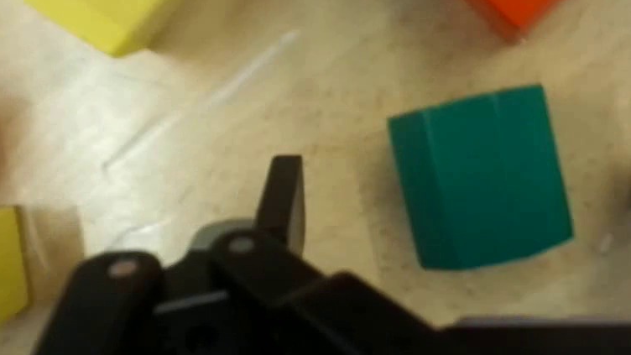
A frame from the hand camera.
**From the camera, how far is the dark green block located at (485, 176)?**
About 14.8 cm.

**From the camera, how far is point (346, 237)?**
About 19.0 cm.

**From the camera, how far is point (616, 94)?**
About 16.6 cm.

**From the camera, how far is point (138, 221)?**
About 21.2 cm.

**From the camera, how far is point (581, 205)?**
About 17.0 cm.

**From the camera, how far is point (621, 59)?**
About 16.6 cm.

